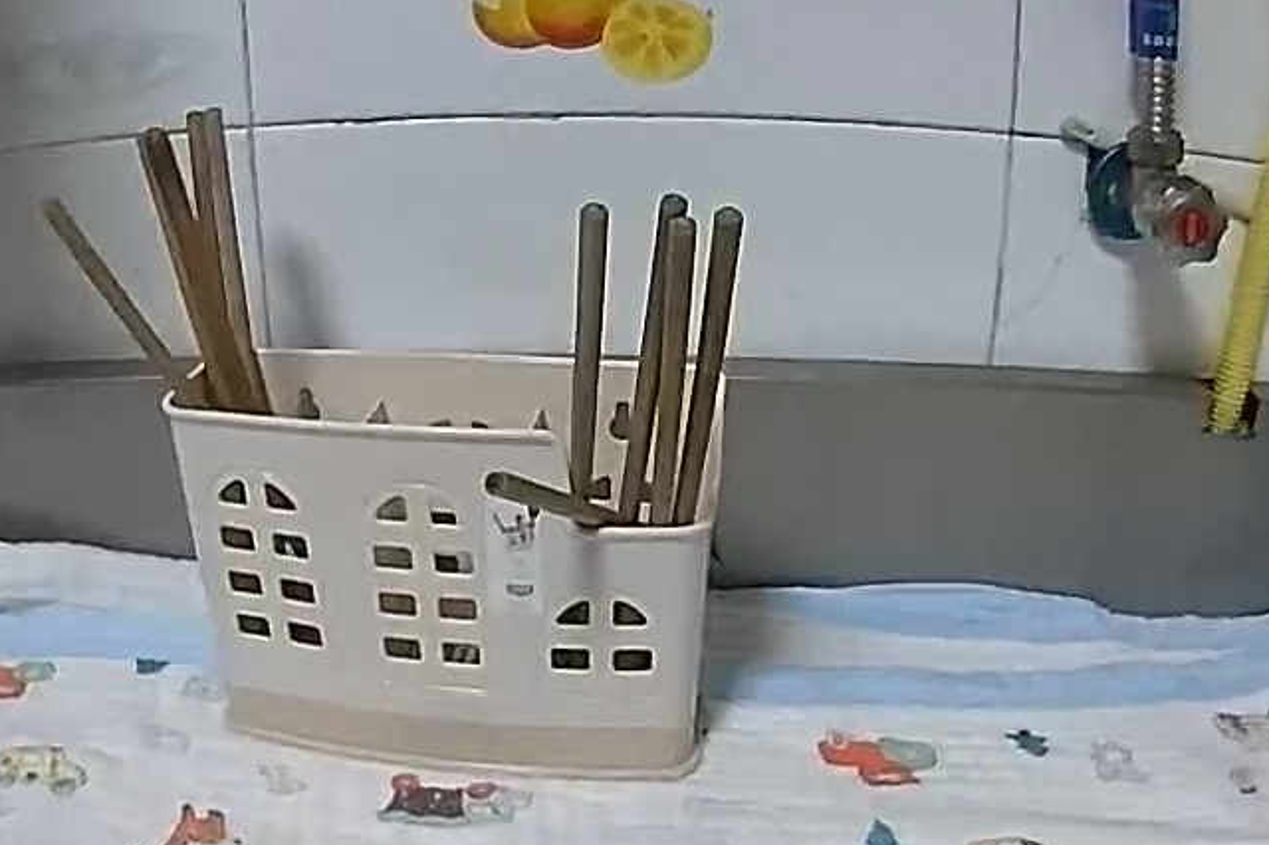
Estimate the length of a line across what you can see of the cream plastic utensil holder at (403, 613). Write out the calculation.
Physical size ≈ 18.9 cm
Opposite edges: (196, 549), (707, 573)
Apparent size = √((707 - 196)² + (573 - 549)²) = 512 px
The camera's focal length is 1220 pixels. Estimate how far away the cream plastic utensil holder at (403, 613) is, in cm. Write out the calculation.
Depth = focal length × physical size / apparent size = 1220 × 18.9 / 512 = 45.0 cm
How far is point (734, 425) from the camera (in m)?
0.526
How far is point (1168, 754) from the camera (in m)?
0.447
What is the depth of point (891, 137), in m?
0.484
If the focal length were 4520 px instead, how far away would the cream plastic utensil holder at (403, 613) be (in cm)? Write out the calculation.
Depth = focal length × physical size / apparent size = 4520 × 18.9 / 512 = 166.9 cm
